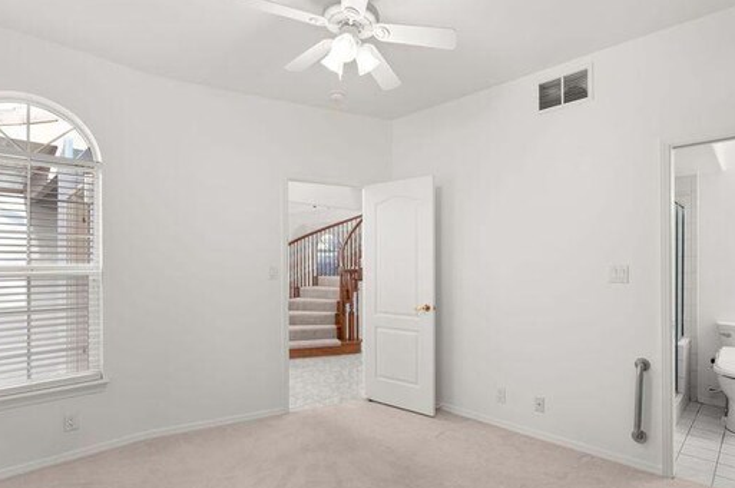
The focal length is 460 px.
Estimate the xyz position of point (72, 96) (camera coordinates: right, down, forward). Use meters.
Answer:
(-1.96, -0.98, 3.23)

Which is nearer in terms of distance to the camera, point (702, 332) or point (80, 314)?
point (80, 314)

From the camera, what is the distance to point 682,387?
380 centimetres

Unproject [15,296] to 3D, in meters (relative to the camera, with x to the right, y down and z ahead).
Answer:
(-2.20, 0.34, 3.00)

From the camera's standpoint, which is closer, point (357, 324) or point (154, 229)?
point (154, 229)

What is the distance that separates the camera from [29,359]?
9.80ft

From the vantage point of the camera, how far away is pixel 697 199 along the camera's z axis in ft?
13.6

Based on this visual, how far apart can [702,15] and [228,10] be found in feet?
8.84

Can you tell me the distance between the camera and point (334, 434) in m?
3.44

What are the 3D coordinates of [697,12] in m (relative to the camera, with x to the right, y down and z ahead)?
(1.87, -1.31, 2.54)

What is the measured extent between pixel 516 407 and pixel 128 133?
353 centimetres

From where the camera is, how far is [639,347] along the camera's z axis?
2.78 metres

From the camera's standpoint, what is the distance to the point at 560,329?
317 centimetres

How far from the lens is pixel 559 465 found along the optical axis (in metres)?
2.80

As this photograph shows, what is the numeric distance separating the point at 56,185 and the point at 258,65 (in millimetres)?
1568

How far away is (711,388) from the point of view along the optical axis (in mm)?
3978

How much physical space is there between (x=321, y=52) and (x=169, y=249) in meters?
1.98

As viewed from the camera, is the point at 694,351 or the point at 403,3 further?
the point at 694,351

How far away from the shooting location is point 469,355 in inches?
150

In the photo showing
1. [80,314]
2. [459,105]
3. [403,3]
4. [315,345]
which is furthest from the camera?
[315,345]

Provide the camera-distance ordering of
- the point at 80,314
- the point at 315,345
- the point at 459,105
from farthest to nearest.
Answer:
the point at 315,345
the point at 459,105
the point at 80,314

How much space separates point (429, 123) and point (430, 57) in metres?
1.08

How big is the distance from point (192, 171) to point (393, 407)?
265 centimetres
